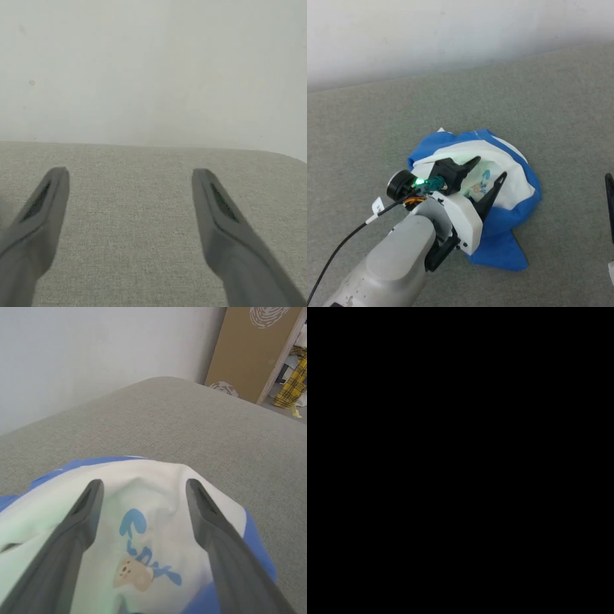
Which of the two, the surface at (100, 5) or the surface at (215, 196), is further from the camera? surface at (100, 5)
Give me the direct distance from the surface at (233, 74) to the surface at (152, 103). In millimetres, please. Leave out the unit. 148
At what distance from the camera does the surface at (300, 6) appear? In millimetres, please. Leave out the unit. 517
